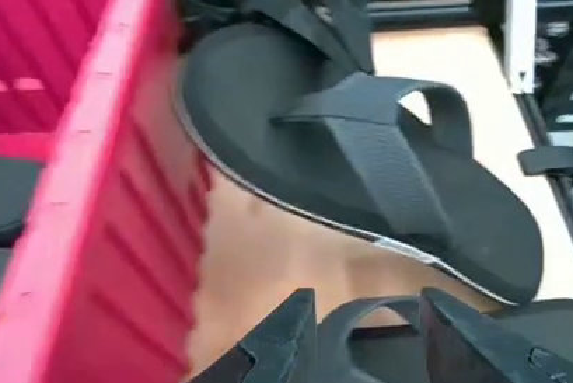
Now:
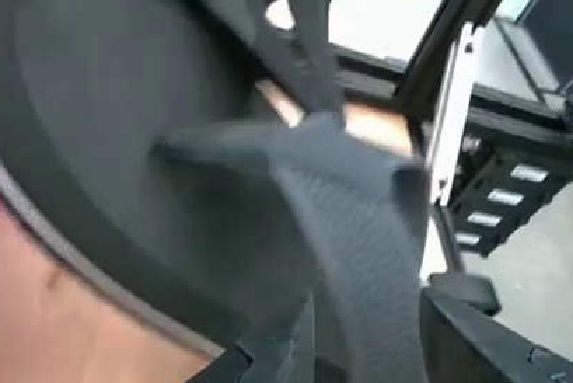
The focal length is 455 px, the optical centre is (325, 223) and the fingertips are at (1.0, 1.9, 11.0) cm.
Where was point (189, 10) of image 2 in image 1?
[278, 30]
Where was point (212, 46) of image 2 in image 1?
[295, 47]
